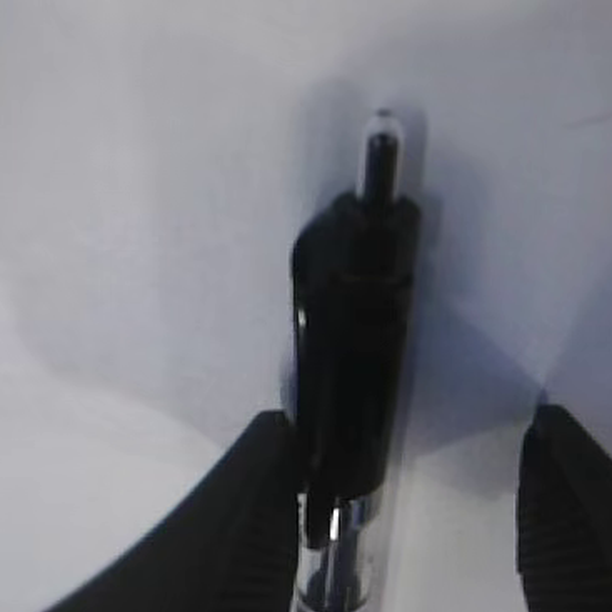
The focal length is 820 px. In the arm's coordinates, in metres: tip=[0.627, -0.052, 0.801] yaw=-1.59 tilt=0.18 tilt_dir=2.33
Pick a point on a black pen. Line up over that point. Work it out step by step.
Black pen: pixel (354, 327)
Where the gripper would land: (402, 434)
Error right in the picture ~ -0.005 m
Error up in the picture ~ 0.023 m
Picture right, in the arm's axes = (cos(yaw), sin(yaw)) = (cos(-1.59), sin(-1.59)) = (-0.019, -1.000)
Picture up, in the arm's axes = (-sin(yaw), cos(yaw)) = (1.000, -0.019)
Move = error right * picture right + error up * picture up = -0.005 * (-0.019, -1.000) + 0.023 * (1.000, -0.019) = (0.023, 0.005) m
Target = tip + move = (0.627, -0.052) + (0.023, 0.005) = (0.650, -0.047) m
Length of the move = sqrt(0.023**2 + 0.005**2) = 0.024 m
Lined up before moving (within 0.02 m)? 0.024 >= 0.02, so no
